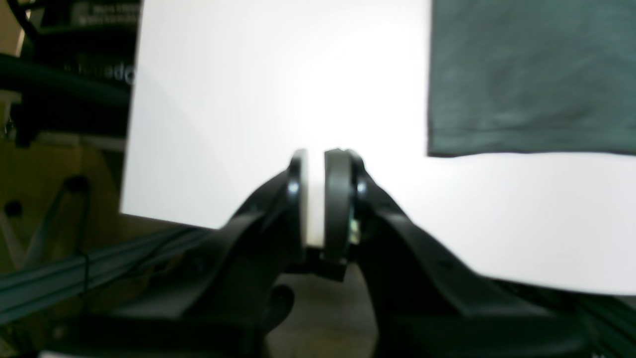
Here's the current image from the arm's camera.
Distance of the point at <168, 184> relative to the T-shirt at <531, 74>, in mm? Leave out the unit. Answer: 246
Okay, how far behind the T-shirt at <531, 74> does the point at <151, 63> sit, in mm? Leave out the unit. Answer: 57
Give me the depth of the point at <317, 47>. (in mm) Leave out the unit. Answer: 177
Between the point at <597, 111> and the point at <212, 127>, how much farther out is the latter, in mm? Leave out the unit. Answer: 52
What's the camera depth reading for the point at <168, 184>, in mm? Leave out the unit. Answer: 202
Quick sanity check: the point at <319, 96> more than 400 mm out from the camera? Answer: No.
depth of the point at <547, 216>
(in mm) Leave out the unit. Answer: 148
